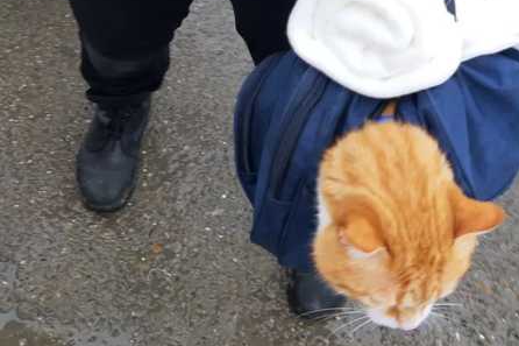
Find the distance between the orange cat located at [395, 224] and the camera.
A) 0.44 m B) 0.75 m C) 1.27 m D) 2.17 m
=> C
